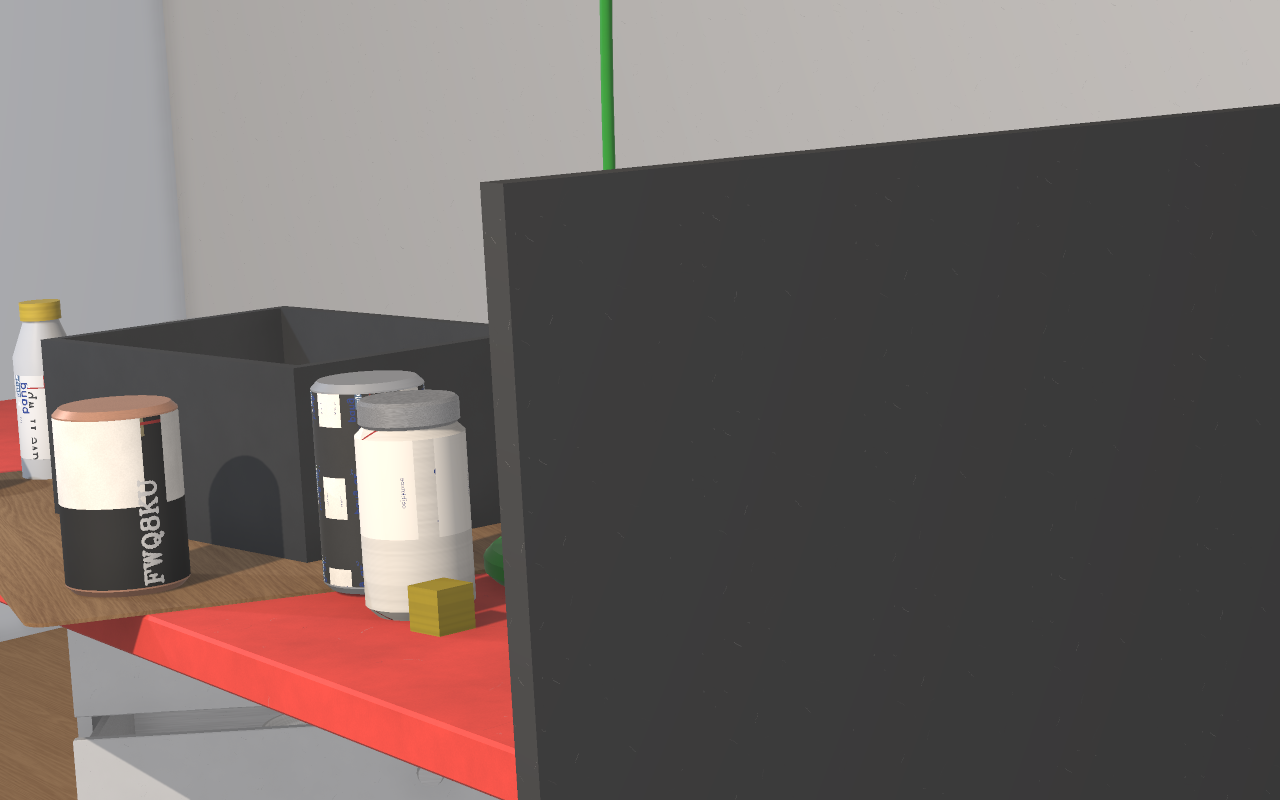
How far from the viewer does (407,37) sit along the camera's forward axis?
5300 millimetres

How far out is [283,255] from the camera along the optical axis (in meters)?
5.620

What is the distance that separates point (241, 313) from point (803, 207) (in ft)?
2.715

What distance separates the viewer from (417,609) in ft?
5.359

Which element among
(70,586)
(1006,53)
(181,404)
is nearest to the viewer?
(70,586)

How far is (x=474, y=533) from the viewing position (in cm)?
190.3

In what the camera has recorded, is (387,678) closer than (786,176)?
No

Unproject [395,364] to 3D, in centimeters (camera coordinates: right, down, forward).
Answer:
(-15.2, -2.2, 187.0)

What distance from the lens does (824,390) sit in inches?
55.51

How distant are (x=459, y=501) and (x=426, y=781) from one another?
1309 millimetres

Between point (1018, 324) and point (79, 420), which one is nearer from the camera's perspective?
point (1018, 324)

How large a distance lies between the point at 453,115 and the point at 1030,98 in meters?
1.238

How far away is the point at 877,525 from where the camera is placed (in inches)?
56.48

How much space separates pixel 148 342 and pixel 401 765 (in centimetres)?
96.1

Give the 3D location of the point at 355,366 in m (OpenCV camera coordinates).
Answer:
(-0.175, -0.021, 1.850)

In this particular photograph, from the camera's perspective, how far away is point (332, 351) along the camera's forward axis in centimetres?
211.8

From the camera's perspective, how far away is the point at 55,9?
558.7 cm
